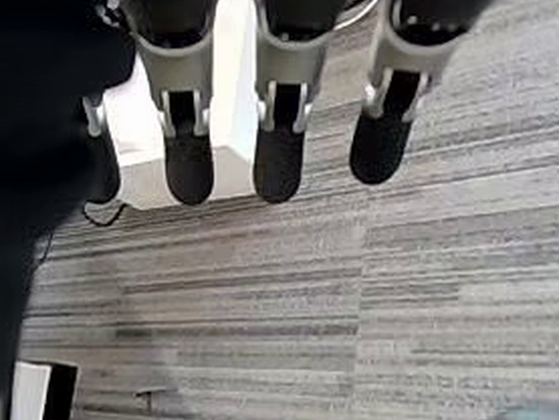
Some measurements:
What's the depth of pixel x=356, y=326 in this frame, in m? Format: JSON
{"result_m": 0.711}
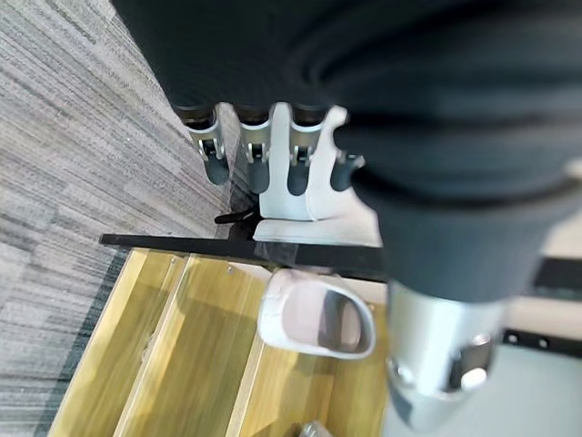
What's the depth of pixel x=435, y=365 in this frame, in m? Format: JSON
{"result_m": 0.089}
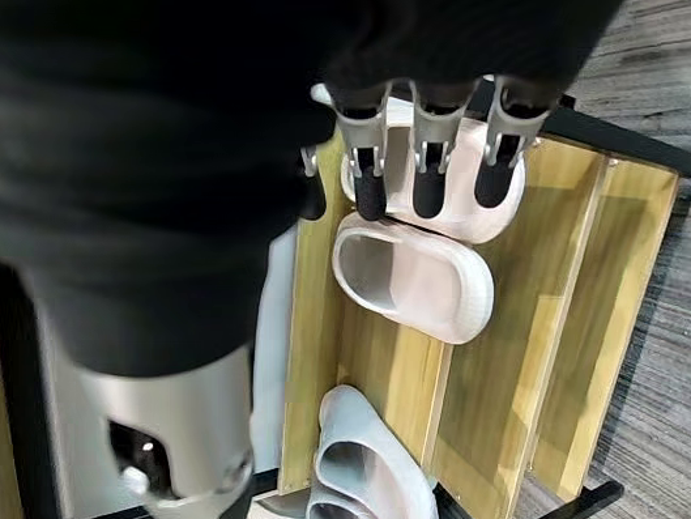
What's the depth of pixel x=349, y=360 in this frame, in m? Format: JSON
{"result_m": 0.535}
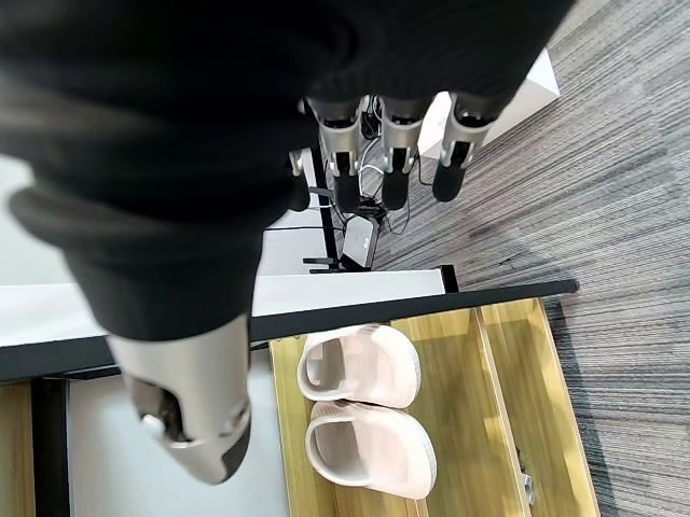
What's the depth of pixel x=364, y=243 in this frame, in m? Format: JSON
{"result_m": 1.108}
